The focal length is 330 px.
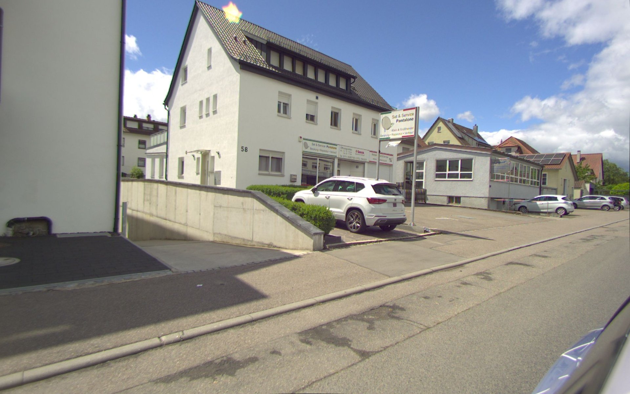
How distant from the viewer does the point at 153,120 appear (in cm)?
5504

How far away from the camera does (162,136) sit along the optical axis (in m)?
27.4

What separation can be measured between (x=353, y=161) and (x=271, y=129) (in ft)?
25.8

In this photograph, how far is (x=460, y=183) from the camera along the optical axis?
27125 millimetres

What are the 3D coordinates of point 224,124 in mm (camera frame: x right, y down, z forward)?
(-4718, -3615, 17892)

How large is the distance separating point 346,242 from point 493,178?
22.2 m

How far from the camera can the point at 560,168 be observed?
37.6 meters

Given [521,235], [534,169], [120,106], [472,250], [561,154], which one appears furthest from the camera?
[561,154]

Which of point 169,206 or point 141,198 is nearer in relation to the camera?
point 169,206

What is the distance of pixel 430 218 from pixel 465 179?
14.8 meters

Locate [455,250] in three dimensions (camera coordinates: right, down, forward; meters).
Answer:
(3.67, 1.38, 8.22)

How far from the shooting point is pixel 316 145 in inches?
800

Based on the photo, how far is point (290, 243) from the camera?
8022 millimetres

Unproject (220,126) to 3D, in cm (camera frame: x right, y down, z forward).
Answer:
(-512, -361, 1838)

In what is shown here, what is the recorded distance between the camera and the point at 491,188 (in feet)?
83.2

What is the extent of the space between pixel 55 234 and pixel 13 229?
0.83m

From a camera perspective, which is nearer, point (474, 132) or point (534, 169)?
point (534, 169)

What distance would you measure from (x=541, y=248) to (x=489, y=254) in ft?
7.70

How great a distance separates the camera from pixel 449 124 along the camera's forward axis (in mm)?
48310

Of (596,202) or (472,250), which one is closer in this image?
(472,250)

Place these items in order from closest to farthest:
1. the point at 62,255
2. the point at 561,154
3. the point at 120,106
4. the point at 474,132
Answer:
the point at 62,255 < the point at 120,106 < the point at 561,154 < the point at 474,132

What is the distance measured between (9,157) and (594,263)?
13807 mm

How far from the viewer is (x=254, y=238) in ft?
30.7
